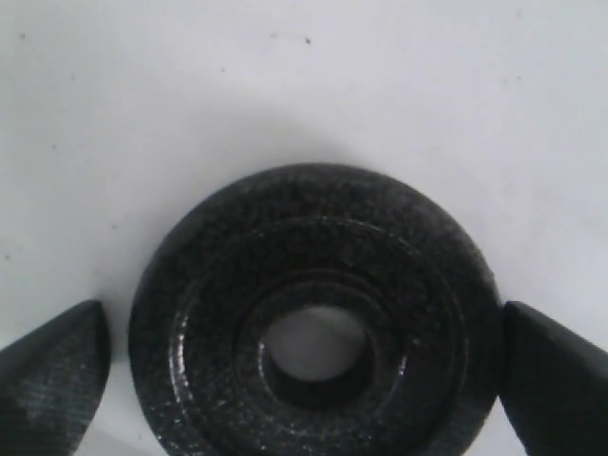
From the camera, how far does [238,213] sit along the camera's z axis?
103 millimetres

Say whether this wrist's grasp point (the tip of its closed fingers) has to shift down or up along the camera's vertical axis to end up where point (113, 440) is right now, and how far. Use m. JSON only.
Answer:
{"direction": "down", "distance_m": 0.028}

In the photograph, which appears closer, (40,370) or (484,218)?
(40,370)

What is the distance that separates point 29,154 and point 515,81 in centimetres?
11.4

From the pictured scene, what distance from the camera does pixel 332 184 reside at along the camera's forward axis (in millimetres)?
103

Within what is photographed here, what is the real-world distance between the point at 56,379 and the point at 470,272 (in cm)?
9.1

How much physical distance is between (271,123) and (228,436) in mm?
74

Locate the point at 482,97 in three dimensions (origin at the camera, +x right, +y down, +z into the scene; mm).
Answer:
(42, -26, 111)

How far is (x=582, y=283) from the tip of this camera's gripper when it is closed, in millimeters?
74

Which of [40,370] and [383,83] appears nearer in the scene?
[40,370]

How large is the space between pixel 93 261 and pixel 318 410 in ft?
0.21

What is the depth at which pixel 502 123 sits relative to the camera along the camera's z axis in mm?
113

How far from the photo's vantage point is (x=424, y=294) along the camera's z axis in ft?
0.35

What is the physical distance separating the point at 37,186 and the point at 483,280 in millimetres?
106

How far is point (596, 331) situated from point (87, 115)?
13.9 cm

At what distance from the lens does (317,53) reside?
0.355 feet

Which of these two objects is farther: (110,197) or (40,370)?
(110,197)

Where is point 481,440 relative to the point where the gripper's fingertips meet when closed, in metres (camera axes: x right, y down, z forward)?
(0.047, 0.029, 0.004)

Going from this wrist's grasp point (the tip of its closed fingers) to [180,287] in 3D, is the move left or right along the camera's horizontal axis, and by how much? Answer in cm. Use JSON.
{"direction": "left", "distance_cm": 2.7}

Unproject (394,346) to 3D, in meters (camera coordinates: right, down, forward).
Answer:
(0.021, 0.032, 0.108)

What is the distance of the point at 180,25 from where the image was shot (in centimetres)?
10.6

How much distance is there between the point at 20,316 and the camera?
0.12 metres

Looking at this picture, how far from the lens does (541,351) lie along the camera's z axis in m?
0.10

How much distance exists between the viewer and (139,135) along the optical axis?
0.11 meters

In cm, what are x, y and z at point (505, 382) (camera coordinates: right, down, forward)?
(4.7, 4.0, 10.9)
